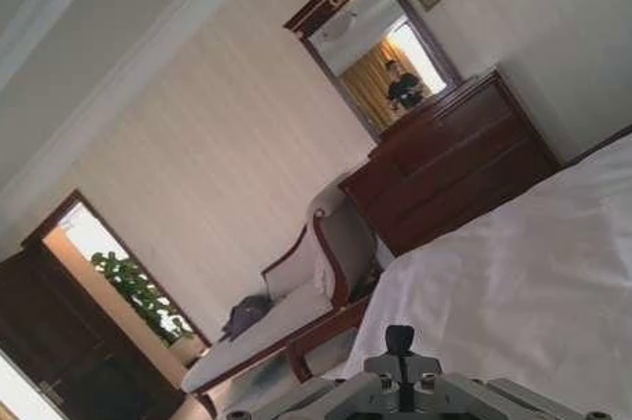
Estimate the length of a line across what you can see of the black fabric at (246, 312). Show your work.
Physical size ~ 45.2 cm
Endpoints: (223, 331), (267, 297)
Size in the image = sqrt((267 - 223)**2 + (331 - 297)**2) = 56 px
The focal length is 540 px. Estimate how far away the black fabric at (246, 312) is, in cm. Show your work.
Distance = focal length * physical size / size in the image = 540 * 45.2 / 56 = 435.9 cm
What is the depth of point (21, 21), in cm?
290.0
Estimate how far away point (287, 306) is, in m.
3.777
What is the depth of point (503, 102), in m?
2.945
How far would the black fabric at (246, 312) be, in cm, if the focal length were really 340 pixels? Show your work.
Distance = focal length * physical size / size in the image = 340 * 45.2 / 56 = 274.4 cm
